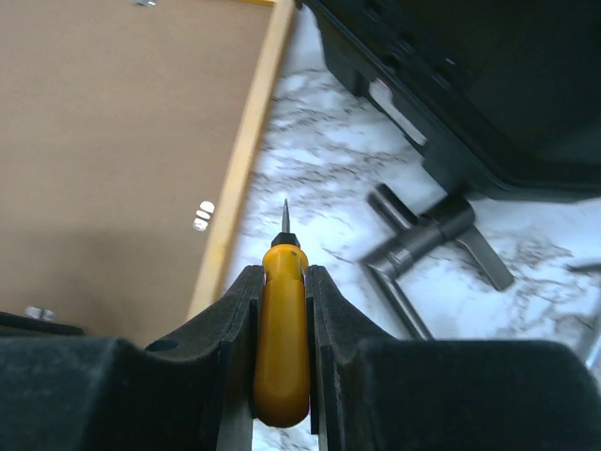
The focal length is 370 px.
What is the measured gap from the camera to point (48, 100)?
31.9 cm

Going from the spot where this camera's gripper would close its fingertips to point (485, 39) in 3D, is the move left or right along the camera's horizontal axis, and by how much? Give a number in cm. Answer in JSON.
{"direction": "right", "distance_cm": 7.5}

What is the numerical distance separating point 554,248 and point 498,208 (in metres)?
0.05

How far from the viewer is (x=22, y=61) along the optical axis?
0.33 meters

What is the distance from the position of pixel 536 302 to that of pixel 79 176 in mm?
375

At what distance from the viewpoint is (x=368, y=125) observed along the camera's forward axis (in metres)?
0.30

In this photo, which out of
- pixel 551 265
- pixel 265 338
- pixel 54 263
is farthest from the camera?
pixel 54 263

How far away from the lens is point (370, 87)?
0.27m

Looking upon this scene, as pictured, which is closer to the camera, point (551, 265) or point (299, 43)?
point (551, 265)

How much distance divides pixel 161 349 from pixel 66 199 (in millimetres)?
294

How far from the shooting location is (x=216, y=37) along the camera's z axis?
0.31 meters

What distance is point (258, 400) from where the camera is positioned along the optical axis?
0.305 feet

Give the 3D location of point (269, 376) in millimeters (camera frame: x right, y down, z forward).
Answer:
(-9, 39, 95)

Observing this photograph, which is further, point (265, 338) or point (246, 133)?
point (246, 133)

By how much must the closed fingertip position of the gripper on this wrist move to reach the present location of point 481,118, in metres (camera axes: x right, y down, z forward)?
(0.087, -0.069, 0.018)

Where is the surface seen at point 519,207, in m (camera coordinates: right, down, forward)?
(0.165, -0.015, 0.278)

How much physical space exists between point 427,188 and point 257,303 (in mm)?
215

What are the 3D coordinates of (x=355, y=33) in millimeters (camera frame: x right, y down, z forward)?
(27, -101, 191)

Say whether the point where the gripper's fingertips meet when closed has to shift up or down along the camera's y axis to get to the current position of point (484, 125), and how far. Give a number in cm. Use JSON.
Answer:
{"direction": "up", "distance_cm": 6.6}

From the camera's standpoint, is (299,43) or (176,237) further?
(299,43)

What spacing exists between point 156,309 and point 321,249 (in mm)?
137

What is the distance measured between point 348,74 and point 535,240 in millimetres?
187

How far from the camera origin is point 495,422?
0.03 m

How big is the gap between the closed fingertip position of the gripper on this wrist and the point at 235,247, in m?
0.16

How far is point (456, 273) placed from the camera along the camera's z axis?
0.28 metres

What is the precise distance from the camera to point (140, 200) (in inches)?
11.74

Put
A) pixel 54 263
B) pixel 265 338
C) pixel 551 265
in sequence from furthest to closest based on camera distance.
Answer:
pixel 54 263, pixel 551 265, pixel 265 338
